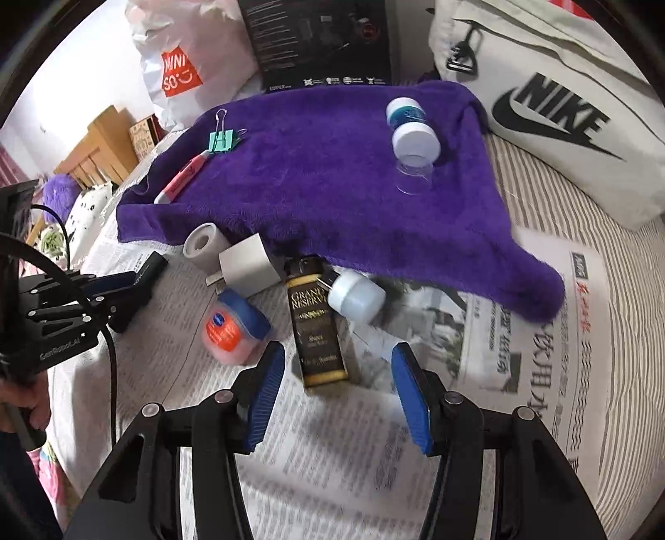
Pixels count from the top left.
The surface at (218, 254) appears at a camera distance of 14.5 cm.
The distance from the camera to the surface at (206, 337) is 12.6 cm.
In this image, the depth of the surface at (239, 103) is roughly 26.2 cm.
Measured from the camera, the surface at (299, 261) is 15.0 cm away.
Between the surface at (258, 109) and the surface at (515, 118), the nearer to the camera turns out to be the surface at (515, 118).
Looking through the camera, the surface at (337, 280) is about 12.7 cm away.
